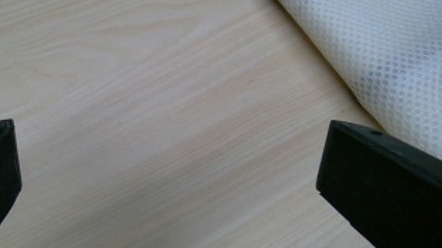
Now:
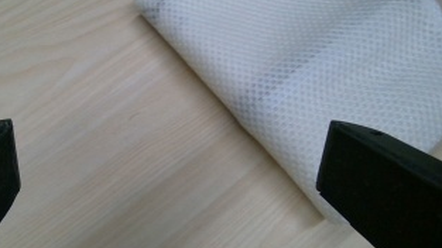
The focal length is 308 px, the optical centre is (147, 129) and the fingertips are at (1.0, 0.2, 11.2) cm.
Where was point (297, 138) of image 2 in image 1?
[422, 124]
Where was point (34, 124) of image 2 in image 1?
[157, 75]
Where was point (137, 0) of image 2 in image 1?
out of view
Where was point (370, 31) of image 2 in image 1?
out of view
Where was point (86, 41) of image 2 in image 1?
[211, 5]
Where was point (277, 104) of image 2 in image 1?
[404, 89]
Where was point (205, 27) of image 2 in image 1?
[336, 3]
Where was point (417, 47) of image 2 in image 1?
out of view
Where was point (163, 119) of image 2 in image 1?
[281, 87]
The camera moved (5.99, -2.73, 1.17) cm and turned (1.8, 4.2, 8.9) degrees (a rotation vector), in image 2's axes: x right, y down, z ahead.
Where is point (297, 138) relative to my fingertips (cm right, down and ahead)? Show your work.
Match in image 1: (422, 124)
Lens distortion: small
Without the rotation = (422, 124) rotated by (-1.8, -4.2, -8.9) degrees = (380, 95)
Parallax in x = 380 - 297 = 83 px
Pixels from centre = 380 - 147 = 233 px
Depth = (focal length * move right - pixels from centre * move ahead) / parallax = (308 * 5.99 - 233 * 1.17) / 83 = (1844.92 - 272.61) / 83 = 1572.31 / 83 = 18.9 cm
Right of the camera = (x - centre x) * depth / focal length = (297 - 147) * 18.9 / 308 = 9.2 cm
Down from the camera = (y - centre y) * depth / focal length = (138 - 129) * 18.9 / 308 = 0.6 cm
Offset = (right, down, depth) - fingertips = (9.2, 0.6, 18.9) - (1.0, 0.2, 11.2) = (8.2, 0.4, 7.7) cm
If I closed now, would that point be between the fingertips? no
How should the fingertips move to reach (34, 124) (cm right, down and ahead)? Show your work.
Match in image 1: (157, 75)
Lens distortion: small
Without the rotation = (157, 75) rotated by (-1.8, -4.2, -8.9) degrees = (127, 86)
Parallax in x = 127 - 34 = 93 px
Pixels from centre = 127 - 147 = -20 px
Depth = (focal length * move right - pixels from centre * move ahead) / parallax = (308 * 5.99 - (-20) * 1.17) / 93 = (1844.92 - (-23.4)) / 93 = 1868.32 / 93 = 20.1 cm
Right of the camera = (x - centre x) * depth / focal length = (34 - 147) * 20.1 / 308 = -7.4 cm
Down from the camera = (y - centre y) * depth / focal length = (124 - 129) * 20.1 / 308 = -0.3 cm
Offset = (right, down, depth) - fingertips = (-7.4, -0.3, 20.1) - (1.0, 0.2, 11.2) = (-8.4, -0.5, 8.9) cm
If I closed now, would that point be between the fingertips? no
